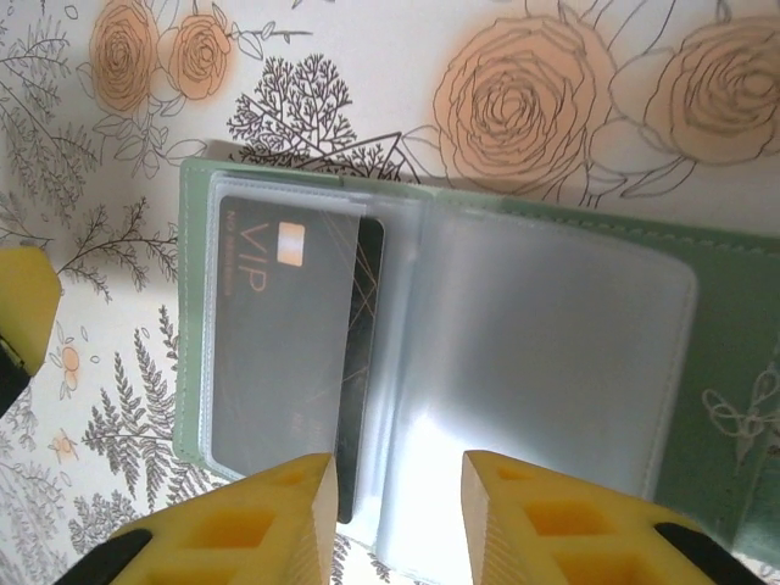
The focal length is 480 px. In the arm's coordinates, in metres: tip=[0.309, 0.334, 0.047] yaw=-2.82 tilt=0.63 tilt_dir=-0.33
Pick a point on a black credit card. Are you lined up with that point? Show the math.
Black credit card: pixel (287, 354)
Where the gripper would land if lowered straight down: (452, 430)
Offset right in the image ≈ -0.047 m
Offset up in the image ≈ 0.016 m
Image right, in the arm's axes = (cos(yaw), sin(yaw)) = (cos(-2.82), sin(-2.82)) = (-0.949, -0.316)
Image up, in the arm's axes = (-sin(yaw), cos(yaw)) = (0.316, -0.949)
Move = offset right · image right + offset up · image up = -0.047 · (-0.949, -0.316) + 0.016 · (0.316, -0.949) = (0.050, 0.000) m
Target = tip + move = (0.309, 0.334) + (0.050, 0.000) = (0.359, 0.334) m
Distance to move = √(0.050² + 0.000²) = 0.050 m
Lined up (within 0.02 m)? 0.050 ≥ 0.02, so no
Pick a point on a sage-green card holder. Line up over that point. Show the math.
Sage-green card holder: pixel (731, 329)
Where the gripper would land if lowered straight down: (452, 430)
Offset right in the image ≈ 0.057 m
Offset up in the image ≈ 0.028 m
Image right, in the arm's axes = (cos(yaw), sin(yaw)) = (cos(-2.82), sin(-2.82)) = (-0.949, -0.316)
Image up, in the arm's axes = (-sin(yaw), cos(yaw)) = (0.316, -0.949)
Move = offset right · image right + offset up · image up = 0.057 · (-0.949, -0.316) + 0.028 · (0.316, -0.949) = (-0.045, -0.045) m
Target = tip + move = (0.309, 0.334) + (-0.045, -0.045) = (0.264, 0.289) m
Distance to move = √((-0.045)² + (-0.045)²) = 0.064 m
Lined up to begin with (within 0.02 m)? 0.064 ≥ 0.02, so no
